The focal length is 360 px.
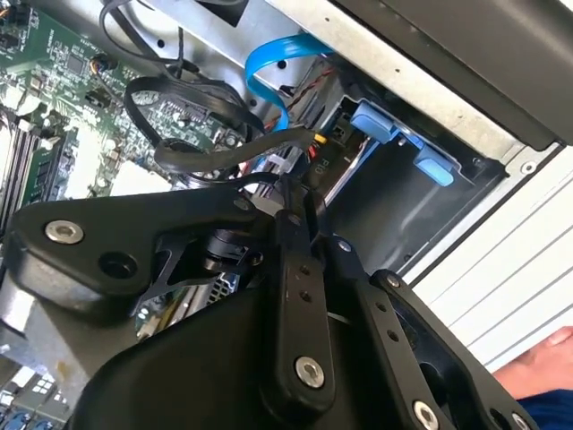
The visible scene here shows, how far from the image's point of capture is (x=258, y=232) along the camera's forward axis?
0.114m

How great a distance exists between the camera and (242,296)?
8.6 cm

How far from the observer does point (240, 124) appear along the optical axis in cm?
28.3

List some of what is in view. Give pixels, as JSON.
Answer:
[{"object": "flat blue cable", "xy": [254, 67]}]

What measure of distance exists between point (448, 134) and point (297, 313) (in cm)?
9.9

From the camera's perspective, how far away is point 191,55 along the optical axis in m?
0.266

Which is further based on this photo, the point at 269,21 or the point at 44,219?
the point at 269,21

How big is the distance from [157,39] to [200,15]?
0.112 meters

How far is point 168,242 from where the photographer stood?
90 mm

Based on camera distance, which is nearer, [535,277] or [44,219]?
[44,219]

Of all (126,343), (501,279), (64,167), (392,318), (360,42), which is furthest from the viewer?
(501,279)

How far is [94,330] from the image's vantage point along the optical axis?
0.223 feet

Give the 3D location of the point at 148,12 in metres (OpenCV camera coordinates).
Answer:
(-0.101, -0.148, 0.259)

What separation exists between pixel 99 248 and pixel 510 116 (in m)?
0.130

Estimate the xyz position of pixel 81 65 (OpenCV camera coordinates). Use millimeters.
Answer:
(-159, -115, 273)

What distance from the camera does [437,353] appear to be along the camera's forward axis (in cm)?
9.5

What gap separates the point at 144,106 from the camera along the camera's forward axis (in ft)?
0.925

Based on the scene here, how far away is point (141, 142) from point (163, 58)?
0.071 m
